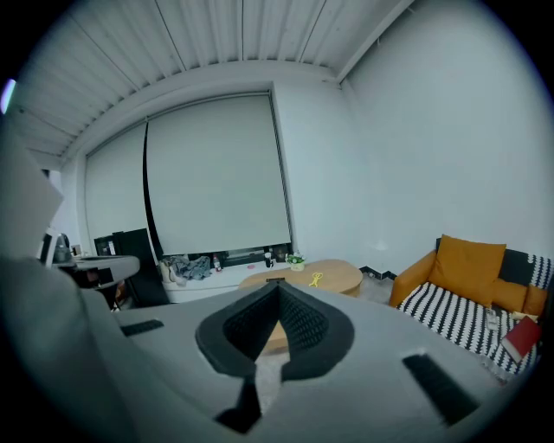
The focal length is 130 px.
* **the spot at pixel (x=363, y=167) distance from lens:** 1.40 m
* **nearer of the spot at pixel (x=293, y=113) and the spot at pixel (x=368, y=273):** The spot at pixel (x=293, y=113)
* **camera-nearest of the spot at pixel (x=363, y=225) and the spot at pixel (x=390, y=173):** The spot at pixel (x=390, y=173)
* **the spot at pixel (x=363, y=167) to the spot at pixel (x=293, y=113) dist:** 1.06 m
* **the spot at pixel (x=372, y=151) ↔ the spot at pixel (x=359, y=191) distance:** 0.52 m
* **true distance the spot at pixel (x=390, y=173) to the spot at pixel (x=368, y=273):** 1.29 m
